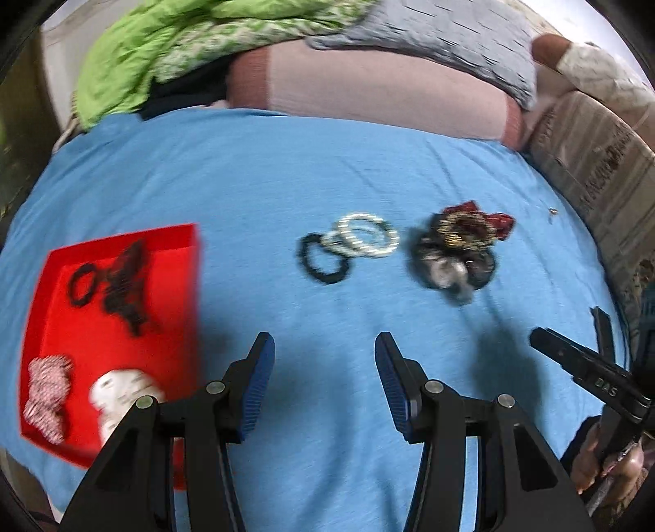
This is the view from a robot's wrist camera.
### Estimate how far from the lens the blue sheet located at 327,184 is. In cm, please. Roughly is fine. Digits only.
32

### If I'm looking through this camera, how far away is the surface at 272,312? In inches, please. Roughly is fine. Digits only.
9

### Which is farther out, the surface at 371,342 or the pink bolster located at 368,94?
pink bolster located at 368,94

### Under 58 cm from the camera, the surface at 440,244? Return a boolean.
True

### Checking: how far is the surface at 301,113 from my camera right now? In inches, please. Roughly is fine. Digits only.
19

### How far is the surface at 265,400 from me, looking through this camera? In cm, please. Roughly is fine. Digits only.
18

